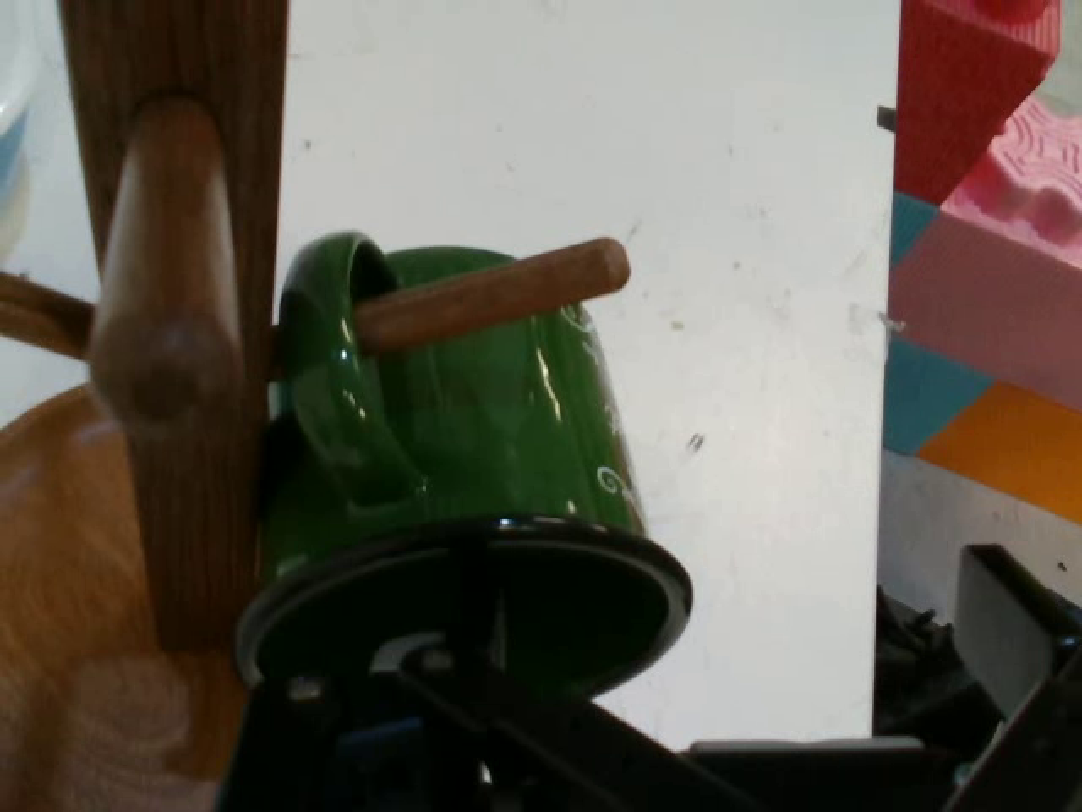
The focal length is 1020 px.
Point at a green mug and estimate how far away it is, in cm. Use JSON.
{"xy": [475, 444], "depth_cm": 18.7}
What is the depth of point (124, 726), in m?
0.263
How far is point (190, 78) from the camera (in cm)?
11.4
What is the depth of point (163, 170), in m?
0.094
